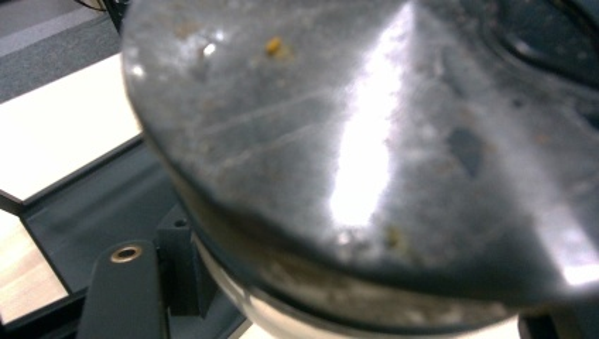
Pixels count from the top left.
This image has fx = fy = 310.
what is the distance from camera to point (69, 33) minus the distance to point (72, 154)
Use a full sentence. From the viewpoint, point (69, 33) is farther than point (72, 154) by approximately 0.98 metres.
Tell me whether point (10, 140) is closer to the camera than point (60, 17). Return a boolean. true
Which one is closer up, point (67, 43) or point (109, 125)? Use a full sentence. Between point (67, 43) and point (109, 125), the one closer to the camera is point (109, 125).
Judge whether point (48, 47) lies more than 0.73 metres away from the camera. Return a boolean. true
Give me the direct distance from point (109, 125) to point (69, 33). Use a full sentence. Point (109, 125) and point (69, 33) sit about 1.34 metres from each other.
